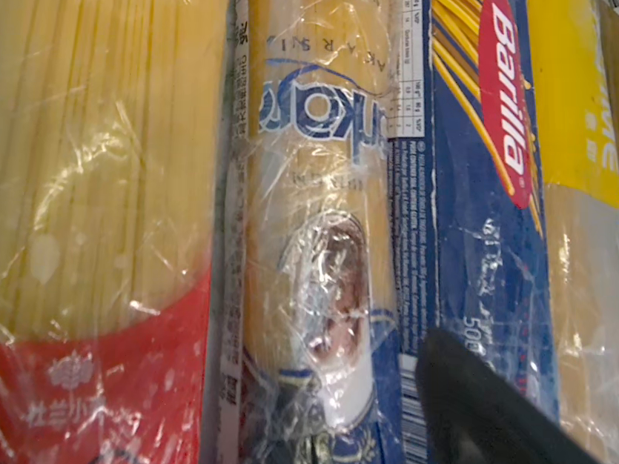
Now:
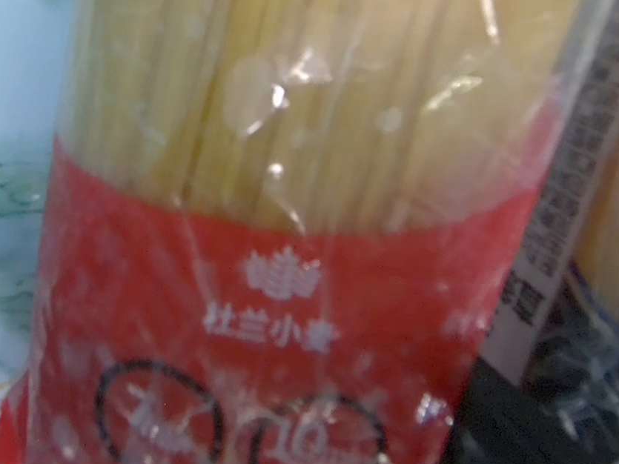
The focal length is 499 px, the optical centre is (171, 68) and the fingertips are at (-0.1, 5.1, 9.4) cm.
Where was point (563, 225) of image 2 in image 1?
[236, 326]
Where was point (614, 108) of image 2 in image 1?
[241, 247]
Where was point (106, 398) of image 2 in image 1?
out of view
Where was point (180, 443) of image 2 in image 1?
out of view
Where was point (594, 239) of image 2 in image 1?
[249, 327]
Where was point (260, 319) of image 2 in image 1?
[61, 407]
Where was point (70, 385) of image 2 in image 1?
out of view
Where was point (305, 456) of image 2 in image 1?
out of view
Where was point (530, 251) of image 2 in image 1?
[227, 352]
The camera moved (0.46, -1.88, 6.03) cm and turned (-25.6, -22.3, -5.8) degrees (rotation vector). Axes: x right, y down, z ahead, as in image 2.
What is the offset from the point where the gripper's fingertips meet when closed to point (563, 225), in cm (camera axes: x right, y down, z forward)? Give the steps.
Match in image 1: (236, 326)
Lens distortion: small
With the camera's turn undone = (236, 326) rotated by (25.6, 22.3, 5.8) degrees = (419, 111)
Disparity in x = 419 - 563 = -144 px
Pixels from centre = 419 - 171 = 248 px
Depth = (focal length * move right - pixels from centre * move ahead) / disparity = (499 * 0.46 - 248 * 6.03) / (-144) = (229.54 - 1495.44) / (-144) = -1265.9 / (-144) = 8.8 cm
Right of the camera ~ 6.9 cm
Down from the camera ~ 2.6 cm
Offset = (right, down, depth) - fingertips = (6.9, 2.6, 8.8) - (-0.1, 5.1, 9.4) = (7.0, -2.5, -0.6) cm
Would closing now pinch that exact spot? no
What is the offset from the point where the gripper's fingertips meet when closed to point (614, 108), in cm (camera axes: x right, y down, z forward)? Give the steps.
Match in image 1: (241, 247)
Lens distortion: small
With the camera's turn undone = (241, 247) rotated by (25.6, 22.3, 5.8) degrees = (444, 39)
Disparity in x = 444 - 614 = -170 px
Pixels from centre = 444 - 171 = 273 px
Depth = (focal length * move right - pixels from centre * move ahead) / disparity = (499 * 0.46 - 273 * 6.03) / (-170) = (229.54 - 1646.19) / (-170) = -1416.65 / (-170) = 8.3 cm
Right of the camera = (x - centre x) * depth / focal length = (614 - 171) * 8.3 / 499 = 7.4 cm
Down from the camera = (y - centre y) * depth / focal length = (108 - 68) * 8.3 / 499 = 0.7 cm
Offset = (right, down, depth) - fingertips = (7.4, 0.7, 8.3) - (-0.1, 5.1, 9.4) = (7.5, -4.4, -1.1) cm
Would closing now pinch that exact spot? no
